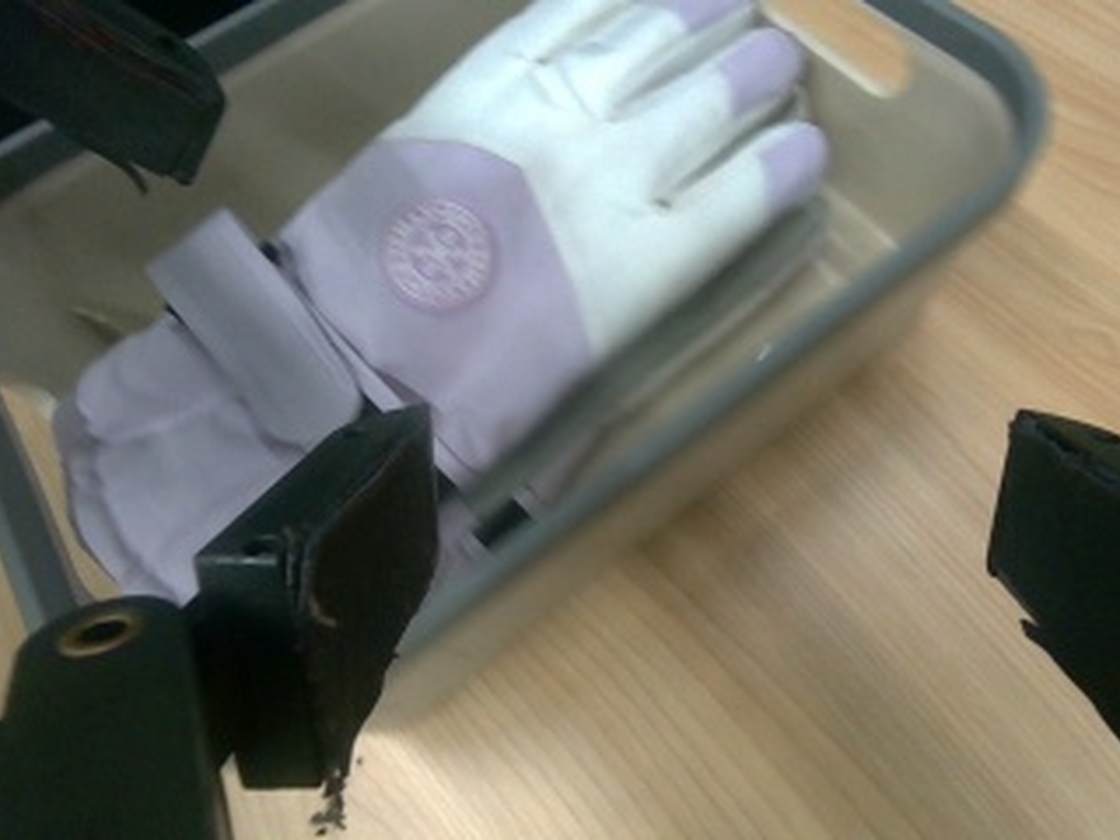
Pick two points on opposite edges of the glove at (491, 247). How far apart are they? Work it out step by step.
True size ~ 23.9 cm
Endpoints: (79, 524), (794, 45)
Size in pixels = sqrt((794 - 79)**2 + (524 - 45)**2) = 861 px
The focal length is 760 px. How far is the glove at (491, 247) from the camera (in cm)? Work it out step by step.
Distance from the camera = focal length * true size / size in pixels = 760 * 23.9 / 861 = 21.1 cm
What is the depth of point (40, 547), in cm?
16.9
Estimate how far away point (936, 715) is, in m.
0.214
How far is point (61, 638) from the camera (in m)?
0.059
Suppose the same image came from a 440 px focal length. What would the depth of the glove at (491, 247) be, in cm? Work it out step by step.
Distance from the camera = focal length * true size / size in pixels = 440 * 23.9 / 861 = 12.2 cm
